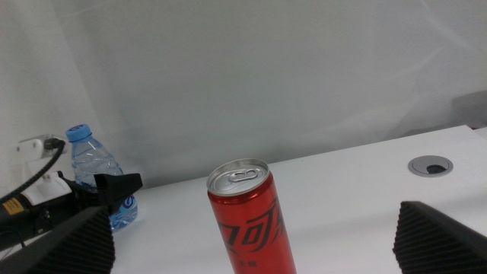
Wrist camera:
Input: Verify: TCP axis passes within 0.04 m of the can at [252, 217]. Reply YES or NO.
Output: NO
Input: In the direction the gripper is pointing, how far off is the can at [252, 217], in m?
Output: Around 0.124 m forward.
